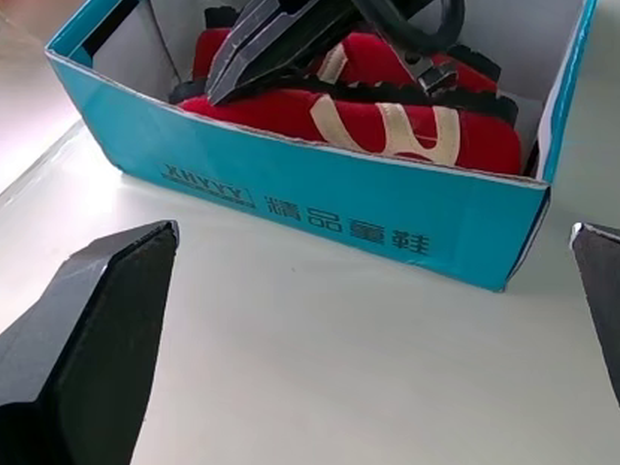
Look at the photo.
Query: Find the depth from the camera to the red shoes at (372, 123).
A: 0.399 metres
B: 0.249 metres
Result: B
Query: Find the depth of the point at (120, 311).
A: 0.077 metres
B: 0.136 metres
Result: A
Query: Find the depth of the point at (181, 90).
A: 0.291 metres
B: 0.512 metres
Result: A
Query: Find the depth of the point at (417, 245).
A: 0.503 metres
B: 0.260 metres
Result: B
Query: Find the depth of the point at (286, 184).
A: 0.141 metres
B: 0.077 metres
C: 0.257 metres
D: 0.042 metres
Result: C
